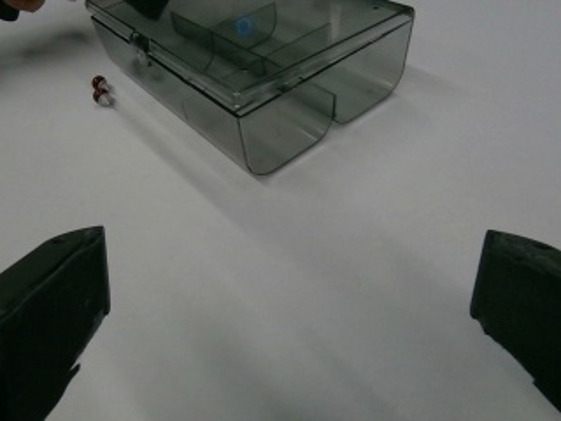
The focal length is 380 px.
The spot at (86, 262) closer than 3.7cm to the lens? No.
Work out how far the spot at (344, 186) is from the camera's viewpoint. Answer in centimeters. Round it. 20cm.
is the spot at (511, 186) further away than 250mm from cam No.
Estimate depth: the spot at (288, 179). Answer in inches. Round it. 8in.
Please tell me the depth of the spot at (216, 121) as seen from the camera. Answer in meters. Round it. 0.19m.
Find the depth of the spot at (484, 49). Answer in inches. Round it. 11in.
